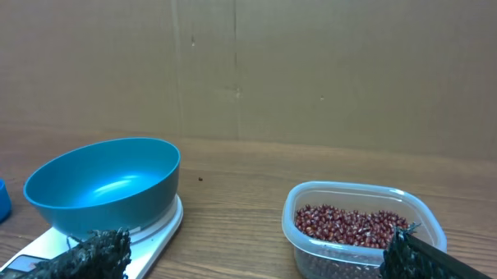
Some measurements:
For someone standing in front of the camera and facing it, is the bright blue bowl seen at (103, 188) to their left or right? Right
To reach the bright blue bowl seen at (103, 188) from the image centre, should the gripper move away from or towards the image's left edge? Towards
Which half of the photo, left or right, would you crop off to keep the part of the white scale seen at (150, 239)? Right
